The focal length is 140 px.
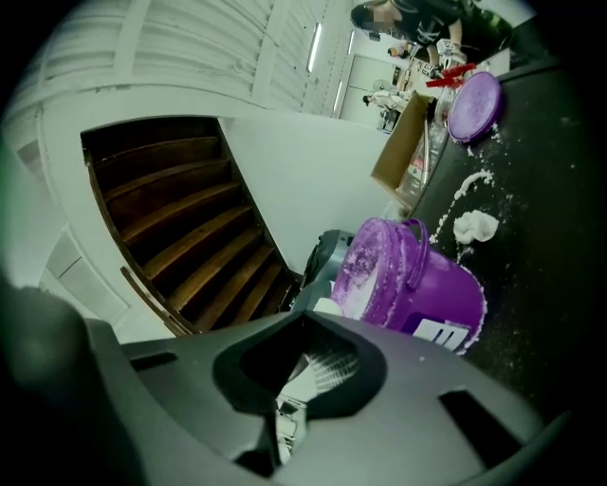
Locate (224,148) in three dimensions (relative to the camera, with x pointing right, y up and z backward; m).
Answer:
(-0.820, 0.960, -1.235)

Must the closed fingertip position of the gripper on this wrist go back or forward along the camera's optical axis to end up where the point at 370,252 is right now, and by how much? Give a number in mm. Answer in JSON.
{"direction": "forward", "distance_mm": 116}

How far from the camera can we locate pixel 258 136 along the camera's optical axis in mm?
1156

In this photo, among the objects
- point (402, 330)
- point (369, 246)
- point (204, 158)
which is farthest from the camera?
point (204, 158)

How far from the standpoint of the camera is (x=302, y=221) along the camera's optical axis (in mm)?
1477

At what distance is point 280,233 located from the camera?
1641mm

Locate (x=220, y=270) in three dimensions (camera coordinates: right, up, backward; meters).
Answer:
(-0.681, -0.244, -1.076)

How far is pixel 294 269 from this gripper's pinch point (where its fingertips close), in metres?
1.807

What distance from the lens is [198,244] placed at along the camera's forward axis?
37.31 inches

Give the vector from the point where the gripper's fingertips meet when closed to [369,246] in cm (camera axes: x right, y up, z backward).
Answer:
(11.3, 4.4, -11.1)

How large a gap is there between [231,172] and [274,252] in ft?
3.427

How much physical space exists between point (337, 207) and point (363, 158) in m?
0.480

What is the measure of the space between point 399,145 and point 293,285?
1.879m

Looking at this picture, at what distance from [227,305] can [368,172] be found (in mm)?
1611

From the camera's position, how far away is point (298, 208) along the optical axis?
1.413 meters

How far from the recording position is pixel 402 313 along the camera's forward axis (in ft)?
0.277

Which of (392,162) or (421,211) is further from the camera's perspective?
(392,162)

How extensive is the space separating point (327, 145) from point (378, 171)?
1.990 ft

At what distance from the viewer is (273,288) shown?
5.505 ft

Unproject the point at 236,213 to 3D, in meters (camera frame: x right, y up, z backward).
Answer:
(-0.655, 0.271, -1.329)

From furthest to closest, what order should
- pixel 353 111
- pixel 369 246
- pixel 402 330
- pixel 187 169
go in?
1. pixel 353 111
2. pixel 187 169
3. pixel 369 246
4. pixel 402 330

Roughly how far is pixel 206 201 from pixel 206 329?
1.025 meters

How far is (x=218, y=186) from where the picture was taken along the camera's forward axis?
4.041ft

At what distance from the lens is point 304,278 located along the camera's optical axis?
42.35 inches

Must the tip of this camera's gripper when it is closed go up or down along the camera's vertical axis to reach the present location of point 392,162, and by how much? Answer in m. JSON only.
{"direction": "up", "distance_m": 0.467}
